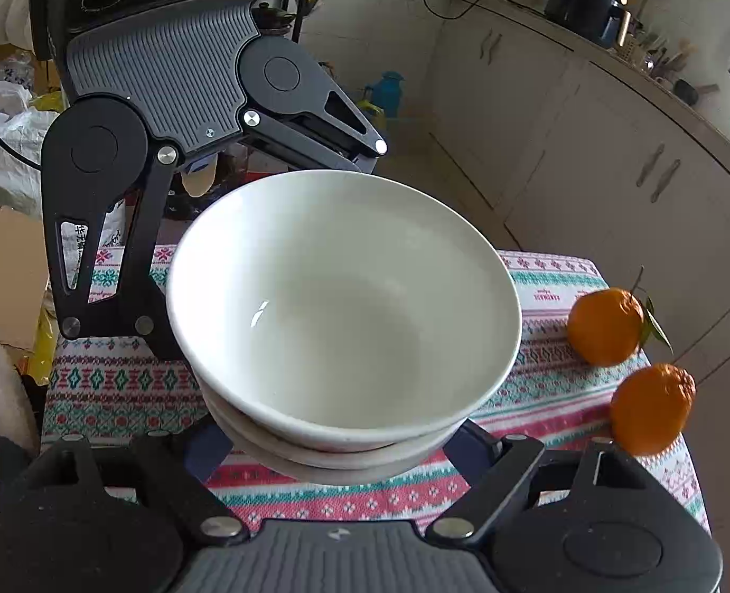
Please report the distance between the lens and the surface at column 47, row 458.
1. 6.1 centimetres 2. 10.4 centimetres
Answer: 1.
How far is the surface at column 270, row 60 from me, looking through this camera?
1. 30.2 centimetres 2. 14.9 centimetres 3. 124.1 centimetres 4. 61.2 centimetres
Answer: 2.
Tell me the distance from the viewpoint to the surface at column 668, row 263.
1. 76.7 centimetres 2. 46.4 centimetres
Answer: 1.
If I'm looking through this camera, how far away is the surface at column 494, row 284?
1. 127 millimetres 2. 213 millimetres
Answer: 1.
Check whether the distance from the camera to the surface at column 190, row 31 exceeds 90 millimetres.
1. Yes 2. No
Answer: 1.
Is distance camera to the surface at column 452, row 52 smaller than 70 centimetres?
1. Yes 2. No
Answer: 2.
